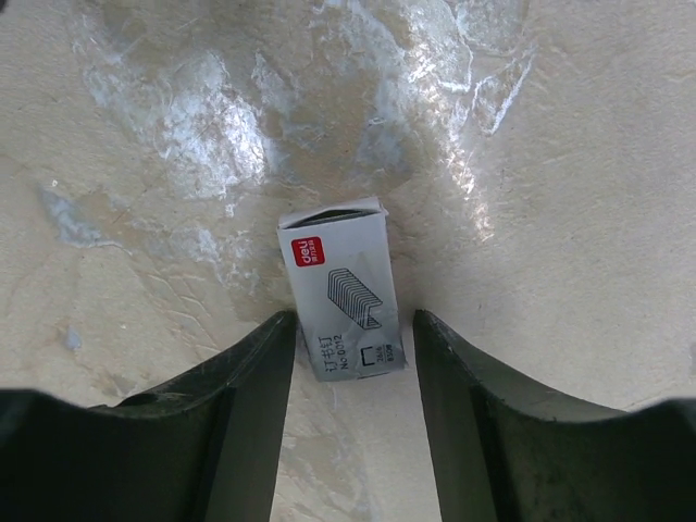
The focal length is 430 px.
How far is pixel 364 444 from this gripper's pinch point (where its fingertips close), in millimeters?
63

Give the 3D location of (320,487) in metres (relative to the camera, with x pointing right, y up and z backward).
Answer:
(-0.016, -0.098, -0.189)

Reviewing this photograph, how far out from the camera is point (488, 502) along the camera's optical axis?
70mm

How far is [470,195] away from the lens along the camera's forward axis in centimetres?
13.3

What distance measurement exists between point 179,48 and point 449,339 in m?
0.106

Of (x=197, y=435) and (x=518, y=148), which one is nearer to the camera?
(x=197, y=435)

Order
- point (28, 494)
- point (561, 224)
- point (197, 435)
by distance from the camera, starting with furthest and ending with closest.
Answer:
point (561, 224)
point (197, 435)
point (28, 494)

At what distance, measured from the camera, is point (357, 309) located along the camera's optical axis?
130 millimetres

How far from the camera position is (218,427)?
0.228 ft

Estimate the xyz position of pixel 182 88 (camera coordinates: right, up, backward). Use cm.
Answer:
(-4.9, 5.0, -11.9)

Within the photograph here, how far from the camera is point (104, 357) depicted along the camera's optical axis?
0.159 m

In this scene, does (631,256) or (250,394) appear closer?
(250,394)

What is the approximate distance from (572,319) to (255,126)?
0.125 meters

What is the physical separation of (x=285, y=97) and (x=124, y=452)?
10.0 centimetres

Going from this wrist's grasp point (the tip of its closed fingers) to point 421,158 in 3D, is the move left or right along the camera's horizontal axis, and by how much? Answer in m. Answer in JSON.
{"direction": "right", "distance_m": 0.021}

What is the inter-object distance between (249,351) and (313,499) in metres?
0.125

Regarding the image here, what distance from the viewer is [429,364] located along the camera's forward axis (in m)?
0.117

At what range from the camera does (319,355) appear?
13.7cm

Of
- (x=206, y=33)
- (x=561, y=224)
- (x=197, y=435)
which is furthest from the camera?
(x=561, y=224)

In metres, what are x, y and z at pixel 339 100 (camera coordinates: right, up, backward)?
(-0.005, 0.047, -0.121)

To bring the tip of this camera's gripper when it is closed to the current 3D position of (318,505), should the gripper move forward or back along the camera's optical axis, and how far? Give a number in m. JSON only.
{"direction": "forward", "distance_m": 0.045}

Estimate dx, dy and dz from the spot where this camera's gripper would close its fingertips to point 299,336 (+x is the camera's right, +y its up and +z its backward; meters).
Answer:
(-0.019, -0.007, -0.006)

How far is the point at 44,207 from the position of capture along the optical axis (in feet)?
0.439

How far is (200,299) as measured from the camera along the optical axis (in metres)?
0.148

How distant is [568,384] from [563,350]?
1.7 cm

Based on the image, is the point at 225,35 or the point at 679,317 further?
the point at 679,317

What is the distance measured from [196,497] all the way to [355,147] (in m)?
0.097
